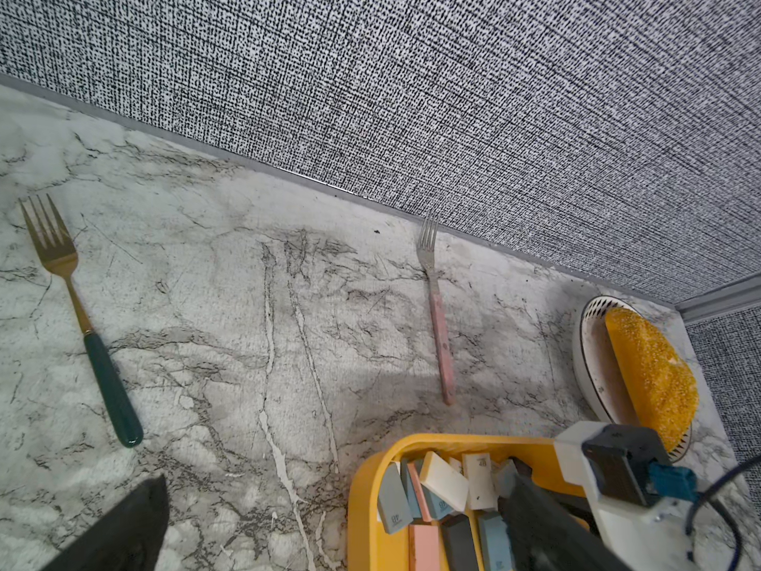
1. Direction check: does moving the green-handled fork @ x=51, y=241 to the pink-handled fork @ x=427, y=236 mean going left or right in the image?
Right.
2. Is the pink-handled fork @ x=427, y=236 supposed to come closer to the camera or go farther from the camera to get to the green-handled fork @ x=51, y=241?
Closer.
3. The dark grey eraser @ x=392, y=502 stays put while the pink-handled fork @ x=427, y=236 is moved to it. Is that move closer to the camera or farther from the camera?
Closer.
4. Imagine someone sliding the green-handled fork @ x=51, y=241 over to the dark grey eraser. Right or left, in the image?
Right.
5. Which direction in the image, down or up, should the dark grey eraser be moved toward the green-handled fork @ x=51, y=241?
Up.
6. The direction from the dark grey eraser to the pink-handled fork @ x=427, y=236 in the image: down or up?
Up.
